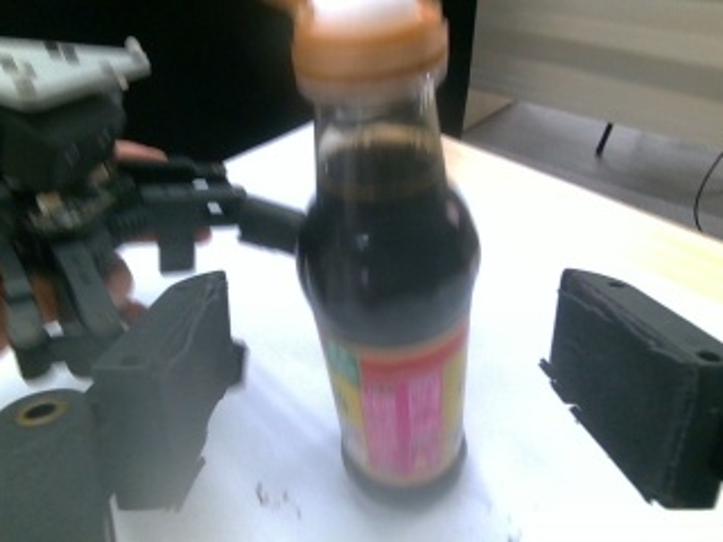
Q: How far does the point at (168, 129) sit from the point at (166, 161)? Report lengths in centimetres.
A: About 86.3 cm.
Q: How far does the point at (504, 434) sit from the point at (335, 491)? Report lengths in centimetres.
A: About 10.0 cm.
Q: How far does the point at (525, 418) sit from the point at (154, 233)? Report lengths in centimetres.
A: About 22.6 cm.
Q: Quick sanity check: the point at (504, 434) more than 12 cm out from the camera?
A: Yes.
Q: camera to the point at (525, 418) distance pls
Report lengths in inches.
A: About 11.3 in.
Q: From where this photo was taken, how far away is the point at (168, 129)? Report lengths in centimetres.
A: About 99.5 cm.
